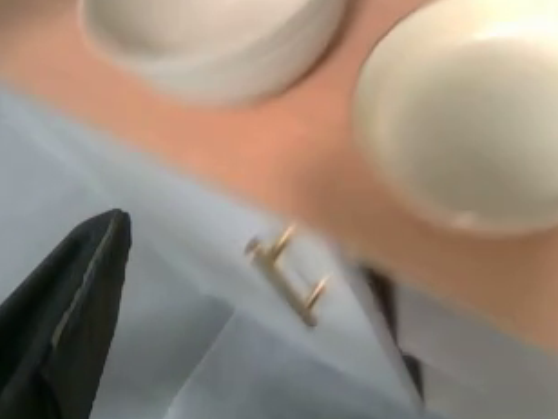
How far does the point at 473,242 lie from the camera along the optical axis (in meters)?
0.279

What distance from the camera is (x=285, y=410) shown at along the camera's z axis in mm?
1040

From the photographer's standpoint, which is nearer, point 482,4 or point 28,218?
point 482,4

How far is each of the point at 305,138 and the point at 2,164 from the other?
420mm

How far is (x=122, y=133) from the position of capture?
39.0 centimetres

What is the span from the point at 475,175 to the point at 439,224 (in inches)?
1.32

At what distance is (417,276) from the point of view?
277mm

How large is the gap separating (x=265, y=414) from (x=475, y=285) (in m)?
0.863

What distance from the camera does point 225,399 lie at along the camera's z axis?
43.14 inches

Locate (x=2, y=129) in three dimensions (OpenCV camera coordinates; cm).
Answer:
(-27.7, -7.9, 62.2)

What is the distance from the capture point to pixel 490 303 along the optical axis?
259mm

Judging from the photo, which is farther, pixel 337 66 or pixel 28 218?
pixel 28 218

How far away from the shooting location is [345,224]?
305 millimetres

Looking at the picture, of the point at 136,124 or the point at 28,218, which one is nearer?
the point at 136,124

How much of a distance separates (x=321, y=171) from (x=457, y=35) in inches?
4.19

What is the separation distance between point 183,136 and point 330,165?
0.100m

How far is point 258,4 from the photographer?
0.367 meters

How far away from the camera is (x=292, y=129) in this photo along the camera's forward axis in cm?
35.0

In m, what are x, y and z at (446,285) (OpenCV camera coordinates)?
(0.079, 0.036, 0.270)

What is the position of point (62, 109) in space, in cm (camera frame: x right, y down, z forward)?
(-14.7, -6.8, 42.1)

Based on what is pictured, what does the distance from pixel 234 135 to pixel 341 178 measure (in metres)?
0.078
